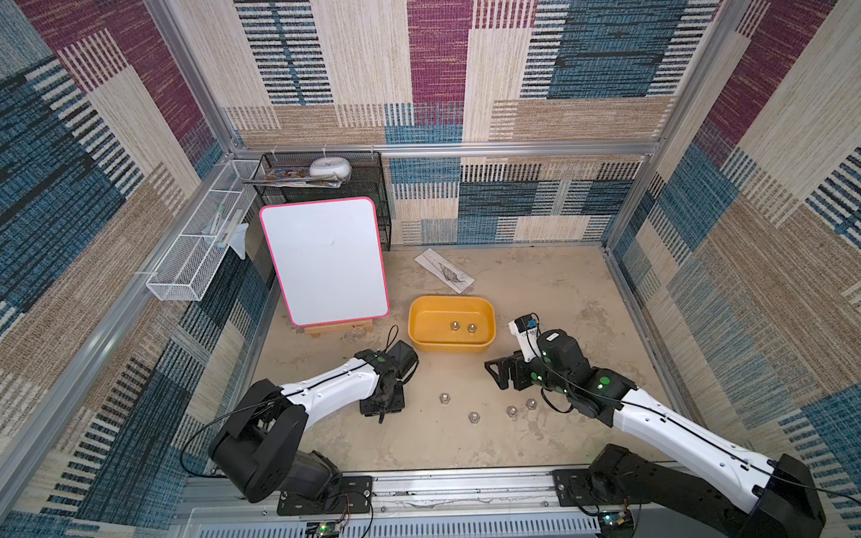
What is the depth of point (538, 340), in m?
0.633
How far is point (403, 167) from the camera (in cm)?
102.1
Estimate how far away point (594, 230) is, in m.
1.227
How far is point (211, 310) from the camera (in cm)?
86.1
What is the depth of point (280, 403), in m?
0.474
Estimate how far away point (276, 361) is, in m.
0.954
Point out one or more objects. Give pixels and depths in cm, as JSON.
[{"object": "magazine on shelf", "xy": [288, 176], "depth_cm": 93.1}, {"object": "wooden whiteboard easel", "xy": [318, 331], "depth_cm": 99.1}, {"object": "black wire shelf rack", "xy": [367, 164], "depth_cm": 92.6}]
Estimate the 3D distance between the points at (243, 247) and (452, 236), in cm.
68.1
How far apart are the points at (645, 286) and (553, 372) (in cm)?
65.2
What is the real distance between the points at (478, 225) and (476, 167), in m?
0.229
